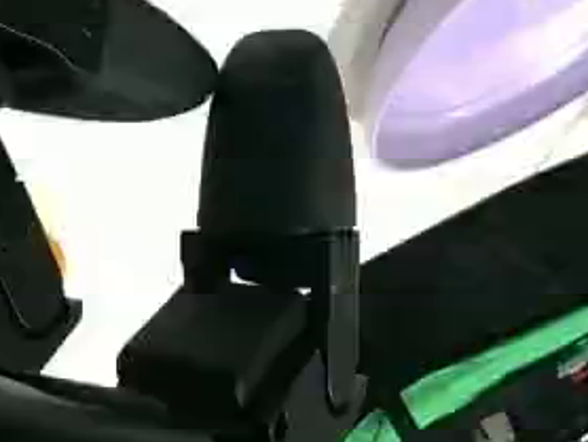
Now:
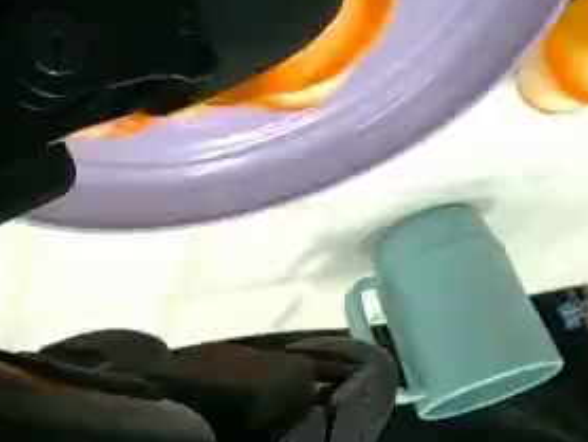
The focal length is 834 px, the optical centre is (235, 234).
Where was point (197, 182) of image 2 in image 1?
[519, 97]
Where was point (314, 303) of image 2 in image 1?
[567, 142]
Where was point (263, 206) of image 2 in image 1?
[571, 98]
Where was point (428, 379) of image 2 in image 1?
out of view
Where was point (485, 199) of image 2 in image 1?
out of view
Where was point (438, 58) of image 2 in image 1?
out of view
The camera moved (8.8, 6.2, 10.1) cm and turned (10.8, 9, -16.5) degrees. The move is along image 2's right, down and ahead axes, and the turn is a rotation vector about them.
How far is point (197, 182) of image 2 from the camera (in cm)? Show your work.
Same point in image 1: (519, 97)
Lens distortion: small
Without the rotation = (519, 97) rotated by (-10.8, -9, 16.5) degrees = (383, 320)
Disparity in x = 383 - 197 = 186 px
Pixels from centre = 383 - 235 = 148 px
Depth = (focal length * move right - pixels from centre * move ahead) / disparity = (834 * 8.8 - 148 * 10.1) / 186 = (7339.2 - 1494.8) / 186 = 5844.4 / 186 = 31.4 cm
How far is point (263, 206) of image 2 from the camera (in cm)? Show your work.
Same point in image 1: (571, 98)
Lens distortion: small
Without the rotation = (571, 98) rotated by (-10.8, -9, 16.5) degrees = (428, 335)
Disparity in x = 428 - 263 = 165 px
Pixels from centre = 428 - 235 = 193 px
Depth = (focal length * move right - pixels from centre * move ahead) / disparity = (834 * 8.8 - 193 * 10.1) / 165 = (7339.2 - 1949.3) / 165 = 5389.9 / 165 = 32.7 cm
